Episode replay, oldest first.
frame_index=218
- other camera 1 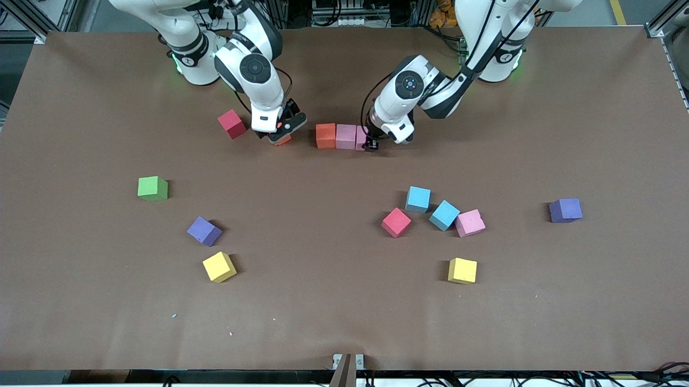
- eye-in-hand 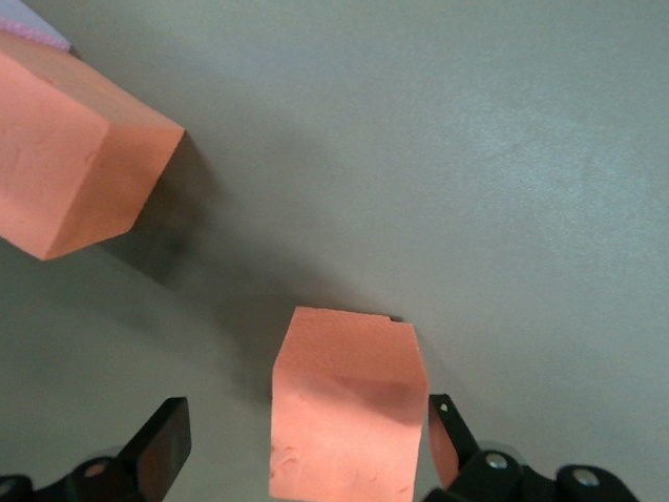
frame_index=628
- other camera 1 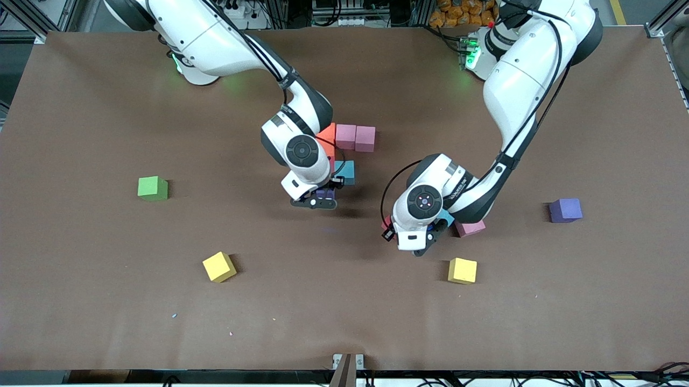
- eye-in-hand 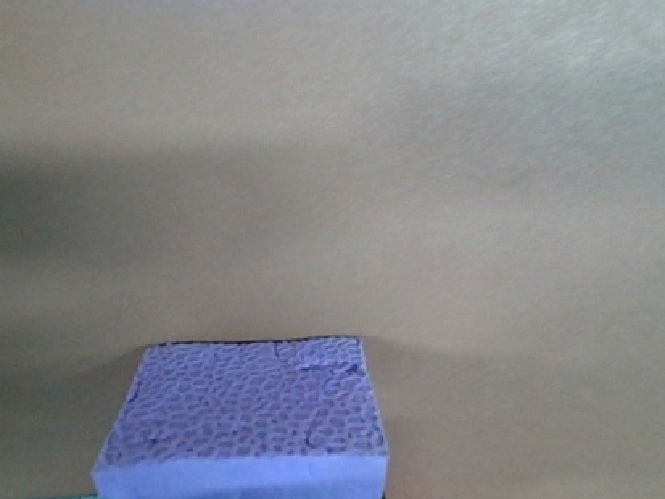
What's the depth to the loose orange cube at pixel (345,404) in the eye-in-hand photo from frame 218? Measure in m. 0.150 metres
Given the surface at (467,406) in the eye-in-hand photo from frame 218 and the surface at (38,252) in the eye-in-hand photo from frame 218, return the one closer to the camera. The surface at (38,252) in the eye-in-hand photo from frame 218
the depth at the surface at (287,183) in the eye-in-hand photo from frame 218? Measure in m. 0.190 metres
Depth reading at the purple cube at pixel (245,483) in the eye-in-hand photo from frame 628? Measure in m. 0.118 metres
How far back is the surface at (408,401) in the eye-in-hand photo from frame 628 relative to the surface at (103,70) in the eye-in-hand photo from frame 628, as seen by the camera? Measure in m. 0.024 metres
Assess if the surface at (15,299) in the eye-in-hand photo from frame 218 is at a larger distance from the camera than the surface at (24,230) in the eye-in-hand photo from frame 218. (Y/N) Y
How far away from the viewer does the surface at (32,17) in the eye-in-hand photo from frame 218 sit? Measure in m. 0.175 metres
